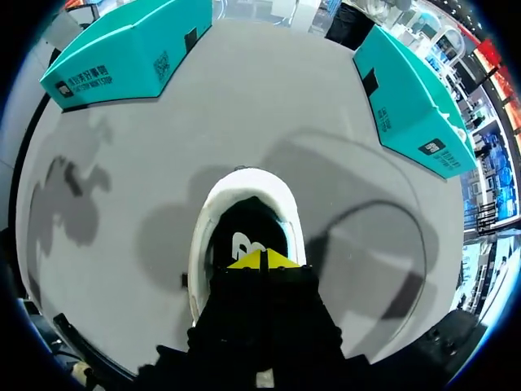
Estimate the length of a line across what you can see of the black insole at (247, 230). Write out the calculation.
Actual size: about 4.7 cm
Edges: (211, 236), (279, 225)
Size in the image = sqrt((279 - 211)^2 + (236 - 225)^2) = 69 px
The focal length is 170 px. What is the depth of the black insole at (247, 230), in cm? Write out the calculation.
Distance = focal length * actual size / size in the image = 170 * 4.7 / 69 = 11.6 cm
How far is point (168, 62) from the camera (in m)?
0.196
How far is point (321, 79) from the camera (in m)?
0.279
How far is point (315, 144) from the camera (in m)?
0.235
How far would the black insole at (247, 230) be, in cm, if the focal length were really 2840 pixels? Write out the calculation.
Distance = focal length * actual size / size in the image = 2840 * 4.7 / 69 = 193.4 cm
